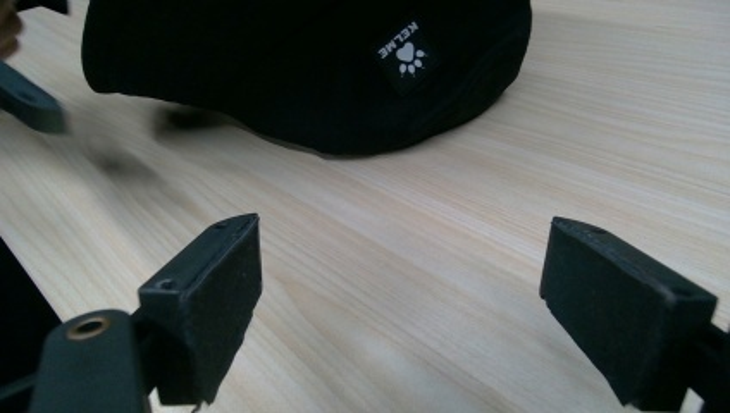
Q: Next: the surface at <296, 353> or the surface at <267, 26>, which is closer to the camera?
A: the surface at <296, 353>
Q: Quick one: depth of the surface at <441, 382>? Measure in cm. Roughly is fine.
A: 12 centimetres
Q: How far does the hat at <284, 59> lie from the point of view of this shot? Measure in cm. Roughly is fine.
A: 19 centimetres
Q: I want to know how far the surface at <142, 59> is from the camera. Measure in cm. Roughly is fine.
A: 19 centimetres
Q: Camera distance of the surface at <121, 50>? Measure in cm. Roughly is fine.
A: 18 centimetres
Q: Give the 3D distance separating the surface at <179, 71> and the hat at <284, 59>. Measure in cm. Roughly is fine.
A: 6 centimetres
